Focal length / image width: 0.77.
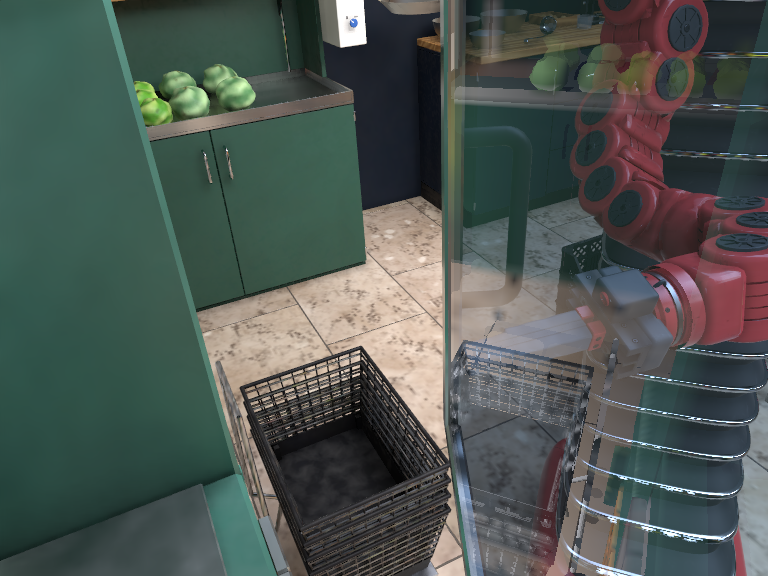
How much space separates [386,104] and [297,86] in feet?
2.011

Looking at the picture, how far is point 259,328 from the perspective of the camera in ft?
8.182

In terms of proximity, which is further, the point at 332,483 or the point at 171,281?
the point at 332,483

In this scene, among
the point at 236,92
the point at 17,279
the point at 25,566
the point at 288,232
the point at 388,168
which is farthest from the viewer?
the point at 388,168

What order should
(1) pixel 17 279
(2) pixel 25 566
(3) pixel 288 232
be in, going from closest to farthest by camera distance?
(1) pixel 17 279 < (2) pixel 25 566 < (3) pixel 288 232

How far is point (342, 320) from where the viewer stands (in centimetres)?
250.8

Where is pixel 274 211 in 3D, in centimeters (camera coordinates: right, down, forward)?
(-46.6, -32.6, 254.2)

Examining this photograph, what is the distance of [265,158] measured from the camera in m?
2.417

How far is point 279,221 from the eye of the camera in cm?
257.4

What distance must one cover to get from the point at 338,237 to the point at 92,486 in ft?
7.692

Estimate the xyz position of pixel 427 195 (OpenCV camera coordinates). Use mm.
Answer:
(252, -536, 3460)

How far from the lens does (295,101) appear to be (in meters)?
2.361

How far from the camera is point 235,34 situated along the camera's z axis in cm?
266.3

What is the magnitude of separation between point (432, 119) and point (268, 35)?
933 mm

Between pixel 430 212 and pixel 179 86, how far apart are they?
146.5 cm

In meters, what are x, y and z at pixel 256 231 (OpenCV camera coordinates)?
(-0.544, -0.241, 2.548)

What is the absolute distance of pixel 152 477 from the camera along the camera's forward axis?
1.464 feet

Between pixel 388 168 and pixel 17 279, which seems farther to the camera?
pixel 388 168

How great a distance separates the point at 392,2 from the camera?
240.6 cm

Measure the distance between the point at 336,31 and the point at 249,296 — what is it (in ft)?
3.907

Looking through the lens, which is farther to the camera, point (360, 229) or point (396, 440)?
point (360, 229)

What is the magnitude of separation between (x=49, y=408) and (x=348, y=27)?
2327 millimetres

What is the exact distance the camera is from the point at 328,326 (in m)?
2.477
